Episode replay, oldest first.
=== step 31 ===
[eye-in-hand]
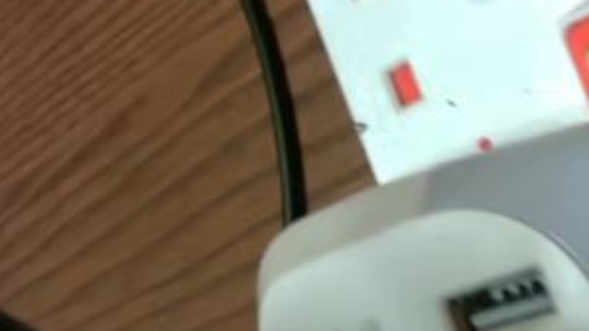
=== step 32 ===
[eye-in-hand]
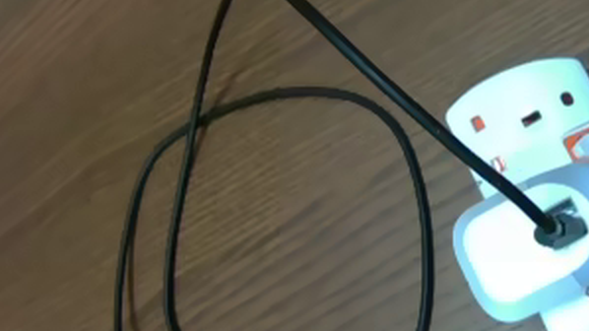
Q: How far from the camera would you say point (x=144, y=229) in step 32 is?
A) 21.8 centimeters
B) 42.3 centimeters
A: B)
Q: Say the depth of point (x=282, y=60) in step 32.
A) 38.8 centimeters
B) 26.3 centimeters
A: A)
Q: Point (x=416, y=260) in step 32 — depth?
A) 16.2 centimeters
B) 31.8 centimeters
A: B)
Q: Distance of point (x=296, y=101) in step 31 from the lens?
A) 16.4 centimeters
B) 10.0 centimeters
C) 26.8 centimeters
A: A)
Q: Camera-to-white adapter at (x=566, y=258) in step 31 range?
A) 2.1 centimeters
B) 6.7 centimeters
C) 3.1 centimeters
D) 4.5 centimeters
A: B)
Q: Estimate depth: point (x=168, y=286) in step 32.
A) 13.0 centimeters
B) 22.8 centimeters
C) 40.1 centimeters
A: C)
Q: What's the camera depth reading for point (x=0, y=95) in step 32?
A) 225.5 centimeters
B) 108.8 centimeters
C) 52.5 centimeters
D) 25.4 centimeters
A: C)
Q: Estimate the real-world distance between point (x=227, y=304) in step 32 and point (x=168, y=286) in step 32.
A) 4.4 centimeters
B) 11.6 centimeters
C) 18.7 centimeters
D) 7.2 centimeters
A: A)
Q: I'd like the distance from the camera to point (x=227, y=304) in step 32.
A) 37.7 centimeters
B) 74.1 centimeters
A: A)
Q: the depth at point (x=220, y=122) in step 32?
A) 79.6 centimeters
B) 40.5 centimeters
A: B)
